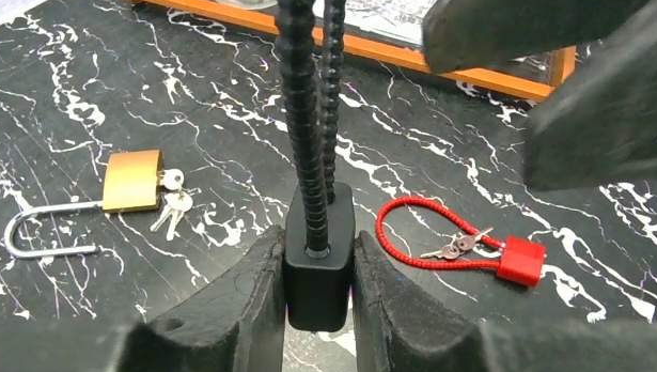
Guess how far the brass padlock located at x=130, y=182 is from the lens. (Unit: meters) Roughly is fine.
about 0.40 m
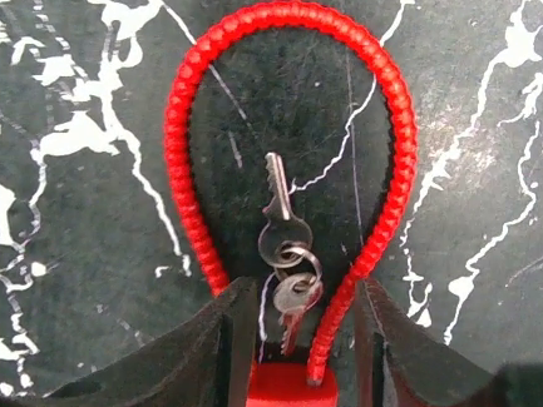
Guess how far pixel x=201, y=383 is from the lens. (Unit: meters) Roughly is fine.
about 0.09 m
